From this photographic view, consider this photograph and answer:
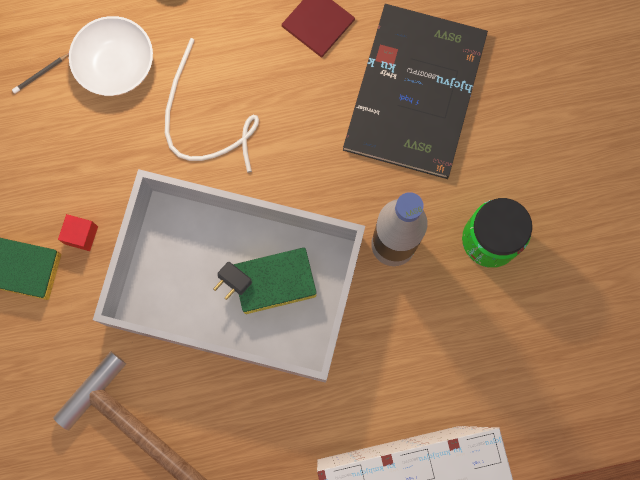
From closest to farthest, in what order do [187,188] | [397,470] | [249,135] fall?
[397,470] → [187,188] → [249,135]

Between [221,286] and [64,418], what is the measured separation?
260mm

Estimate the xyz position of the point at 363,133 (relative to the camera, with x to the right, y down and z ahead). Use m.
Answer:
(0.059, -0.145, 1.264)

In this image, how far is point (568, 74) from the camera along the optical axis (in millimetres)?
1297

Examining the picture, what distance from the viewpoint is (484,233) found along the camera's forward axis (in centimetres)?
115.8

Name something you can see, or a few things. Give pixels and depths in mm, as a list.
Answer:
- hammer (121,418): 1183 mm

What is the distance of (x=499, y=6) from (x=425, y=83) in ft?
0.536

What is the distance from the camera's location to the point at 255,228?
1252mm

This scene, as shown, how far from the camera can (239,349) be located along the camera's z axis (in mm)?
1222

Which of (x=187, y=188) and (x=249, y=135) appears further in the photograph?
(x=249, y=135)

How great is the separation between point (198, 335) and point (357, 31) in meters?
0.478

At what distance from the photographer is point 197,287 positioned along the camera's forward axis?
1.237m

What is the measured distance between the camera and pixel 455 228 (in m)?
1.255

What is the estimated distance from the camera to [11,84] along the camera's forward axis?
129.4 centimetres

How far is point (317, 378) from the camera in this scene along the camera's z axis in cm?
115.4

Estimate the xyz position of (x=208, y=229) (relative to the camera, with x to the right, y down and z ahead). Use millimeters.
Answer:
(-150, -14, 1252)

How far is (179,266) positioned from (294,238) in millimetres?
158

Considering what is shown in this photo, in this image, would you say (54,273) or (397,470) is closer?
(397,470)
